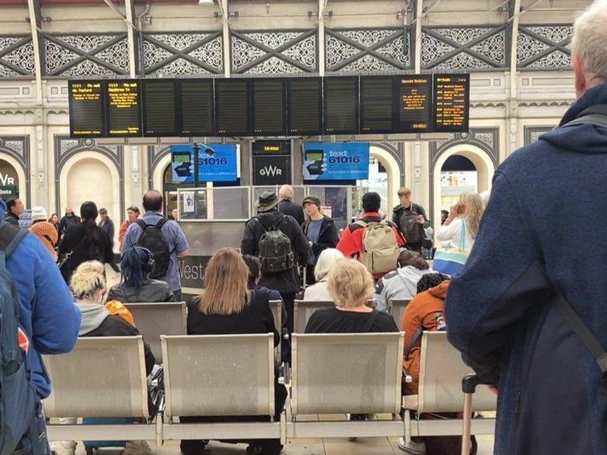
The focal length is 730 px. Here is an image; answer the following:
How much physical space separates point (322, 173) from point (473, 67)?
8.54 m

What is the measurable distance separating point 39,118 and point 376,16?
29.9ft

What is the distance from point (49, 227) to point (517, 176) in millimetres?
6356

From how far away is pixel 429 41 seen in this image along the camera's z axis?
1891cm

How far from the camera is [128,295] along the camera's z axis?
5.10 metres

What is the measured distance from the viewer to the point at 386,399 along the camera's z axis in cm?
364

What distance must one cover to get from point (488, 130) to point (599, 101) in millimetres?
18436

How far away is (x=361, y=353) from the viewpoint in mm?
3572

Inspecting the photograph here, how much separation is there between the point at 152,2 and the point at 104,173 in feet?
15.1

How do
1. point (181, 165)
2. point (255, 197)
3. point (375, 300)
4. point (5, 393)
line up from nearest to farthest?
1. point (5, 393)
2. point (375, 300)
3. point (255, 197)
4. point (181, 165)

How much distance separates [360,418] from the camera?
4.18 meters

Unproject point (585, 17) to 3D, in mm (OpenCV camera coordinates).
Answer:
(564, -419, 1474)

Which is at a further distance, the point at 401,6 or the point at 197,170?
the point at 401,6

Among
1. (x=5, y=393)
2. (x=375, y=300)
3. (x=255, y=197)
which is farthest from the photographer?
(x=255, y=197)

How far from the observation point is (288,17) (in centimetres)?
1892

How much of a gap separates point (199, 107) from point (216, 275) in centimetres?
719

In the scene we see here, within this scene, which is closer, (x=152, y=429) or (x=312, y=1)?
(x=152, y=429)

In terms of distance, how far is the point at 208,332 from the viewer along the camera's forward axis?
4057 mm

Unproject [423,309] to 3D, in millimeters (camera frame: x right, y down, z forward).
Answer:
(639, 438, 3908)

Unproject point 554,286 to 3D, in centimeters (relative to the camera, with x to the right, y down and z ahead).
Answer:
(48, 11, 141)

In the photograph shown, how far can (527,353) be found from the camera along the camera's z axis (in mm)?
1455

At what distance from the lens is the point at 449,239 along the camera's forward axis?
18.2ft

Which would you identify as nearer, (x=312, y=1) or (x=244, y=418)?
(x=244, y=418)
